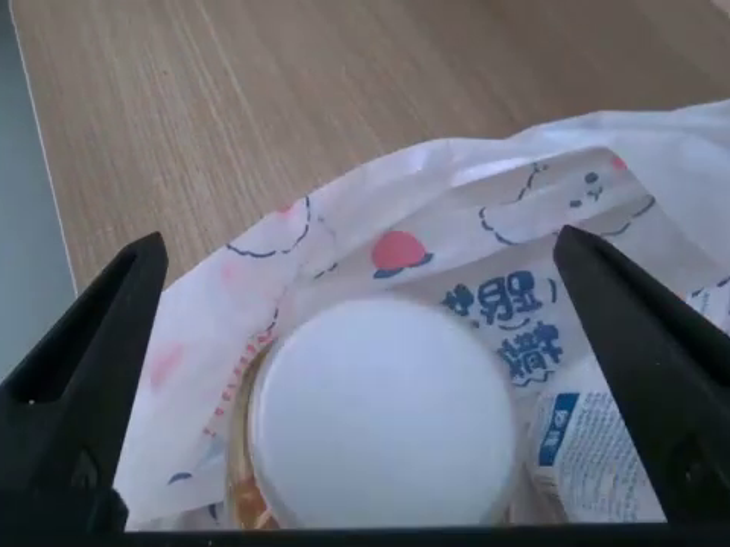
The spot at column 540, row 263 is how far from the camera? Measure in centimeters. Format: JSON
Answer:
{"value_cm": 25.3}
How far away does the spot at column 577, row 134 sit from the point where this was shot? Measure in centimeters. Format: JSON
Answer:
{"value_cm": 23.2}
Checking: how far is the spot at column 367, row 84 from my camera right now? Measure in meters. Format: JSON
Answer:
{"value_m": 0.325}
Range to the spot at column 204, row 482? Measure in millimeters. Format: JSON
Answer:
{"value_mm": 213}
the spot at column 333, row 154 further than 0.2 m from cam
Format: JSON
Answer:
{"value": true}
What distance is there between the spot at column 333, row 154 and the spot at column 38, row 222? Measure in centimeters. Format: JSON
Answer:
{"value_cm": 98.7}
